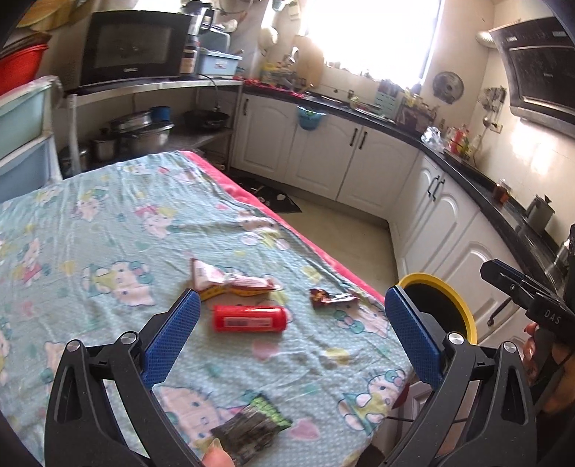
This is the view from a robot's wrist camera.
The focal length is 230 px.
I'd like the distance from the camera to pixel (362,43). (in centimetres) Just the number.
137.1
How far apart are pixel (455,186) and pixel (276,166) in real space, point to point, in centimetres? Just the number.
118.5
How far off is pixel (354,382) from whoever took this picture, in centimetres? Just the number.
23.3
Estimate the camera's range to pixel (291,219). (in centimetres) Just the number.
149.6
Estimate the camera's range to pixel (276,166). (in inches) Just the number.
62.6
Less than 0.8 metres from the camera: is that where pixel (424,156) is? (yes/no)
no
